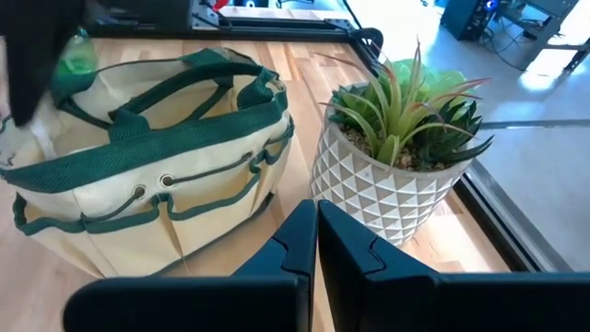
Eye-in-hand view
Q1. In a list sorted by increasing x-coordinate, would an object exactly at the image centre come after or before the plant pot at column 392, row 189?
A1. before

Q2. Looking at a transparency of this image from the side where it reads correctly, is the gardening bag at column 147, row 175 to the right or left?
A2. left

